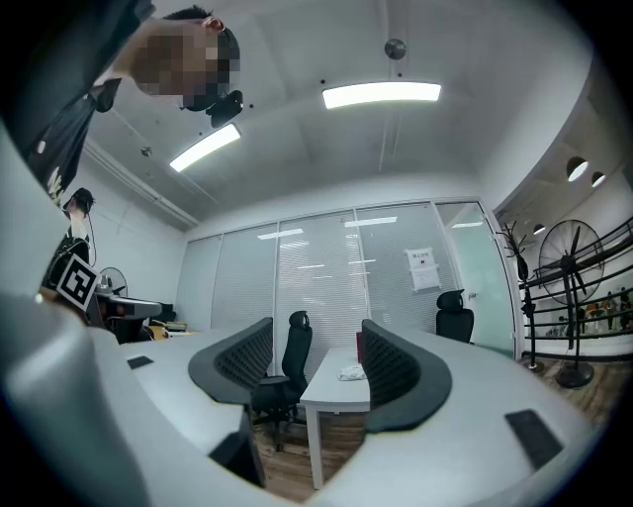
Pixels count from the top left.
**What's the depth of the point at (331, 159) in this frame?**
roughly 2.33 m

**What's the distance to the wipes pack at (351, 372) from the camera position?**
roughly 0.68 m

**How far does the point at (275, 136) lie from the point of view of this shot?**
roughly 2.01 m

**Would you say the point at (443, 195) sits under 3 m away from the camera? Yes or no?**
yes

